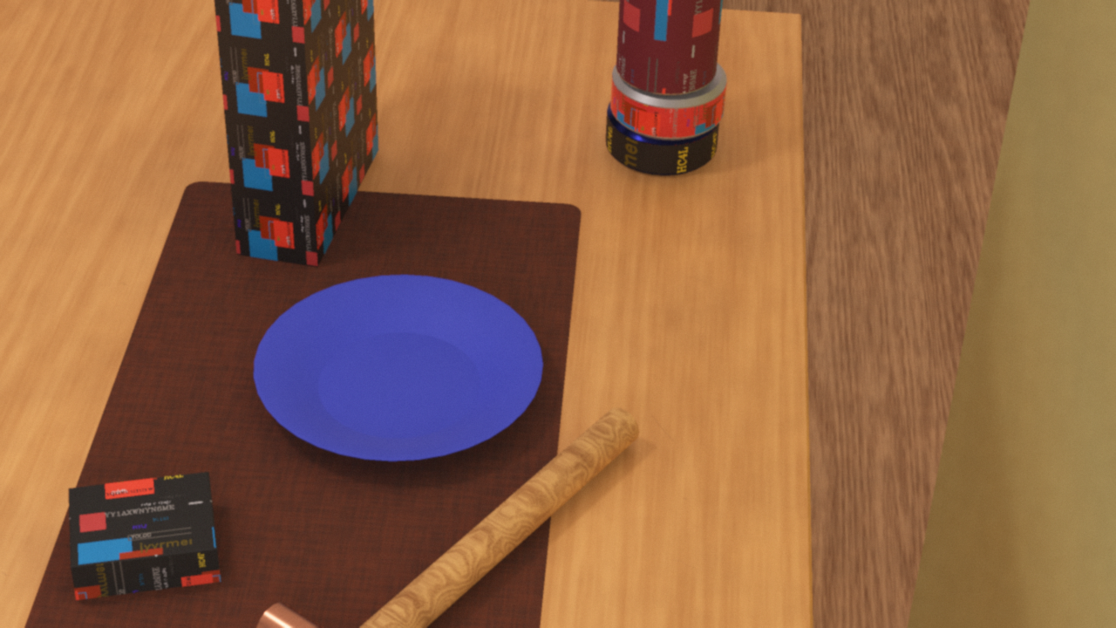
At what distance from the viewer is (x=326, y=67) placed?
4.485ft

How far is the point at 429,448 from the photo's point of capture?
49.50 inches

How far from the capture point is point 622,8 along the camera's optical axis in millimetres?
1459

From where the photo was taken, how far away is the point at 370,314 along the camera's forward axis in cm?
136.8

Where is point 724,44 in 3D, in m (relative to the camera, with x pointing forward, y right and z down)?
(1.674, 0.137, -0.222)

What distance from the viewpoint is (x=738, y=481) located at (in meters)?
1.266

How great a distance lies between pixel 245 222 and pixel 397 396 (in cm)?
19.0

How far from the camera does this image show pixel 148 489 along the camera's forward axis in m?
1.205

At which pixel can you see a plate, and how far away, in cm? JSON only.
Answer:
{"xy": [398, 367], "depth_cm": 133.6}

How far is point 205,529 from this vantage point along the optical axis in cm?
118.1

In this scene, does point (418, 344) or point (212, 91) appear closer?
point (418, 344)

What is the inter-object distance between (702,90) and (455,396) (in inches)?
12.83

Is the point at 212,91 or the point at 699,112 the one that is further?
the point at 212,91

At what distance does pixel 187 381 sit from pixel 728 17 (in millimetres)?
616

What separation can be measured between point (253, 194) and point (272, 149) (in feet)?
0.140

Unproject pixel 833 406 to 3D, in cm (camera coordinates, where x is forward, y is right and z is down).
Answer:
(276.9, 37.5, 12.5)

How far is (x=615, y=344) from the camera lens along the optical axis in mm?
1368
